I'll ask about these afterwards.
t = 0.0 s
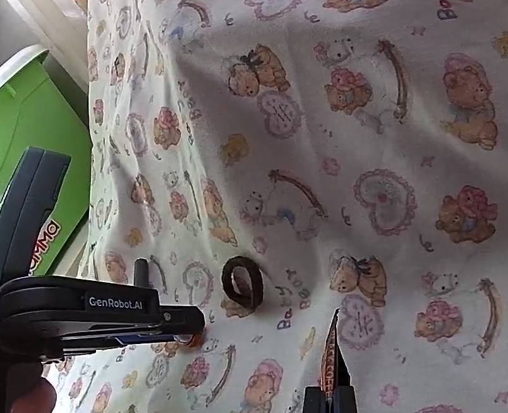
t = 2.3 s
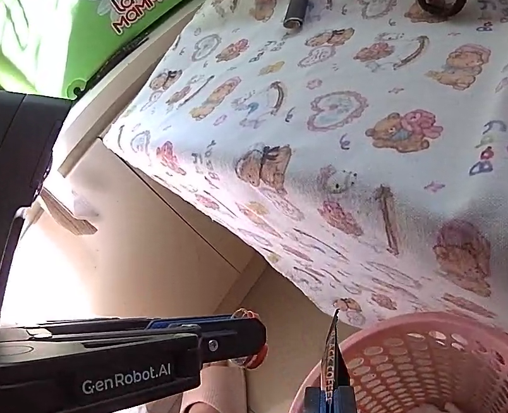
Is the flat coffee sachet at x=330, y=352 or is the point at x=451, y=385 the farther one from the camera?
the point at x=451, y=385
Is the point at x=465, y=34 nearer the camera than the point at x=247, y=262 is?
yes
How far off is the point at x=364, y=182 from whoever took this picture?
15.4 centimeters
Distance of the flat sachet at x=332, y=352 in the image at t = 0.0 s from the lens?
13.3 centimeters
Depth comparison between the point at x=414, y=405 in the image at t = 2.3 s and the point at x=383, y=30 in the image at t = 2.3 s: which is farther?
the point at x=414, y=405 in the image at t = 2.3 s
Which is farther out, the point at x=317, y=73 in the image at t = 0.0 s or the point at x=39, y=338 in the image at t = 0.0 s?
the point at x=317, y=73 in the image at t = 0.0 s
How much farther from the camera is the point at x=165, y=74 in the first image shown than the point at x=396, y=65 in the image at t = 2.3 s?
5.4 centimeters
